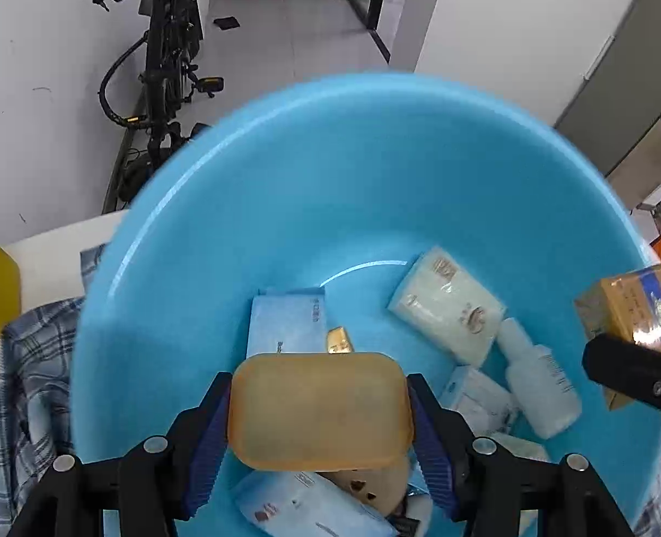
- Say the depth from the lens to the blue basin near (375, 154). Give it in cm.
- about 16.4 cm
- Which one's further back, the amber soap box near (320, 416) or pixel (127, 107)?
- pixel (127, 107)
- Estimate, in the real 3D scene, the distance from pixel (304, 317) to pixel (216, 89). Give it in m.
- about 1.039 m
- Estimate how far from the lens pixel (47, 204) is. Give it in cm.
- about 67.2 cm
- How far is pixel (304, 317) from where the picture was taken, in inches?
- about 6.8 in
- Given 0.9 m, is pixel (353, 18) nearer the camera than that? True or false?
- false
